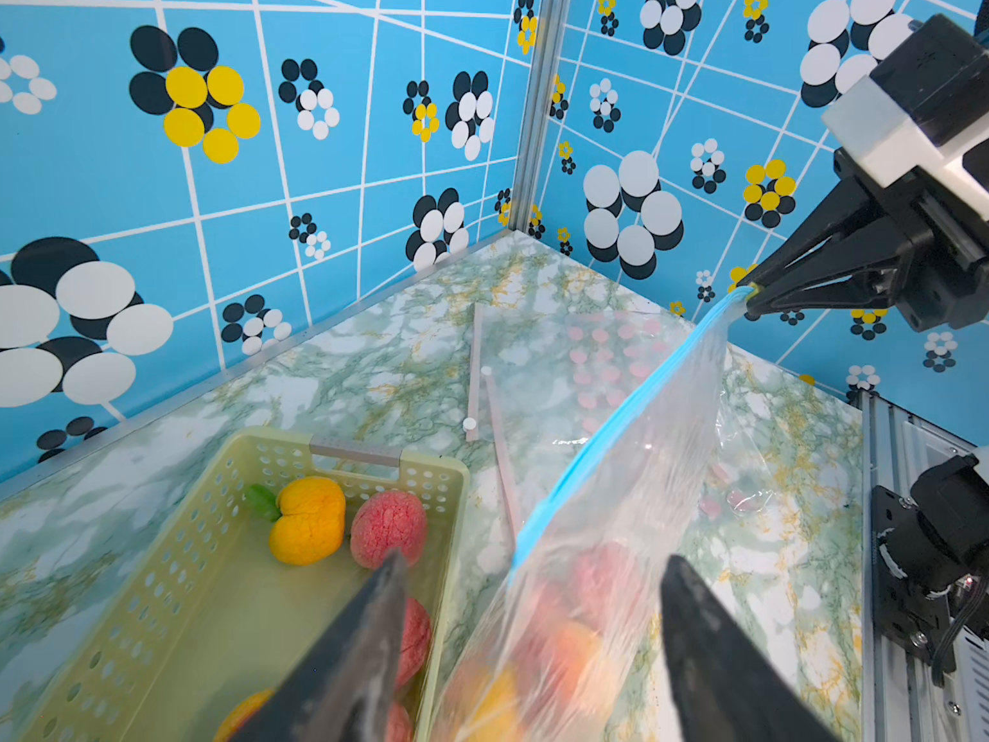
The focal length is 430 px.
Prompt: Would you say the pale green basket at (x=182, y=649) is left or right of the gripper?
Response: left

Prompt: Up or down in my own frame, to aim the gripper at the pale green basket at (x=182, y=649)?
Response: down

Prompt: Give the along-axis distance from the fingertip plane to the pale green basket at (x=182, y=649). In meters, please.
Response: 0.131 m

